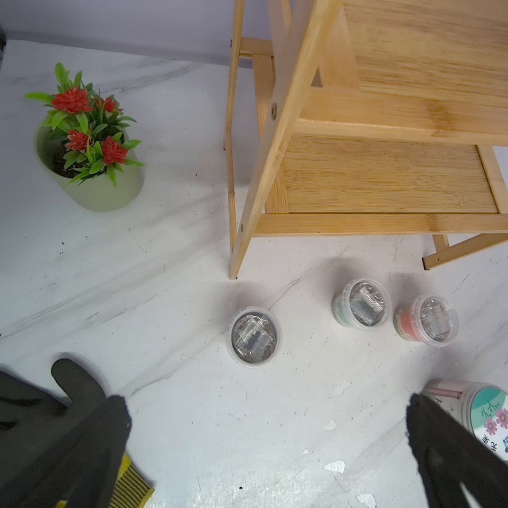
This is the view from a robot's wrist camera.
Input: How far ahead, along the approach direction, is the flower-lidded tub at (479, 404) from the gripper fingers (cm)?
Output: 17.4 centimetres
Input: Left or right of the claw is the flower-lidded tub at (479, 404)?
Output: Right
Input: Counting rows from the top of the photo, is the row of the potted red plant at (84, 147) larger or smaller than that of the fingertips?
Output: Smaller
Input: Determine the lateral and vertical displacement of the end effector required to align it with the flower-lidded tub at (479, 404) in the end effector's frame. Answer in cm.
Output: Right by 26.1 centimetres and down by 23.5 centimetres
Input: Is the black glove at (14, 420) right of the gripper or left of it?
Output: Left
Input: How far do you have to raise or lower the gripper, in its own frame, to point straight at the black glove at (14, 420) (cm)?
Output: Down by 21.0 centimetres
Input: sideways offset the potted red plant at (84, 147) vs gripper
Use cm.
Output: Left by 20.5 centimetres
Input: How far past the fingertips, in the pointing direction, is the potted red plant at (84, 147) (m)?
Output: 0.266 metres
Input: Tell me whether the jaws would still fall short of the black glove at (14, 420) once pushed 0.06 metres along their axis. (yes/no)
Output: Yes
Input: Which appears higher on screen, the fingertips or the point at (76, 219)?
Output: The point at (76, 219)
